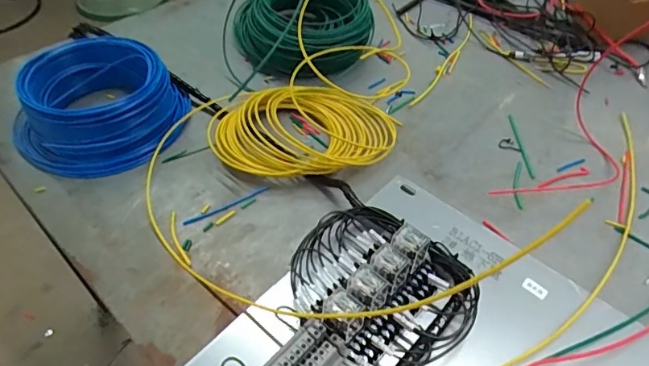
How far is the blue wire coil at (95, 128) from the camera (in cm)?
59.2
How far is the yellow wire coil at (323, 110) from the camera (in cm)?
60.4
